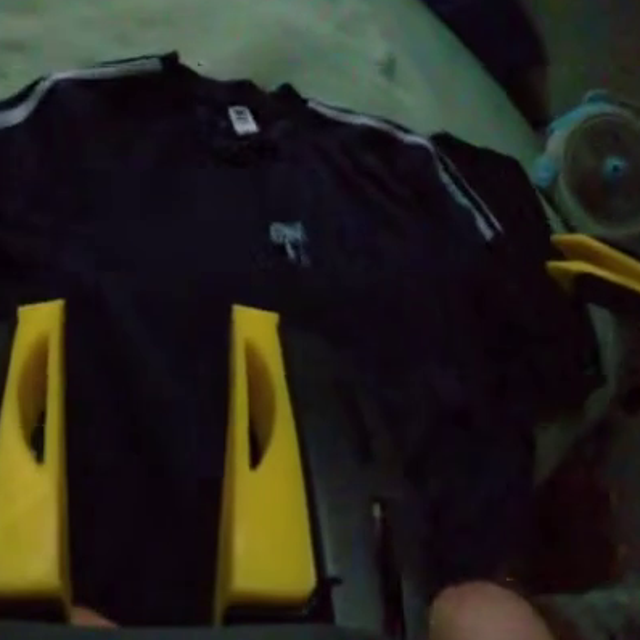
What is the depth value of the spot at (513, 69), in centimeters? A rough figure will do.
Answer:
156 centimeters
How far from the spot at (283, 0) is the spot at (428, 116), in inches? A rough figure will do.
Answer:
16 inches
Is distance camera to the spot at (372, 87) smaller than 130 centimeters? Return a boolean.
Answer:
true
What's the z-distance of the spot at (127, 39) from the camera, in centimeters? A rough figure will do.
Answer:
54 centimeters
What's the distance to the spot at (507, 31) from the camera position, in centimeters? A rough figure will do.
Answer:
151 centimeters
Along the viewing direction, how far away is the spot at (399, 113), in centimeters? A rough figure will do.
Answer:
91 centimeters
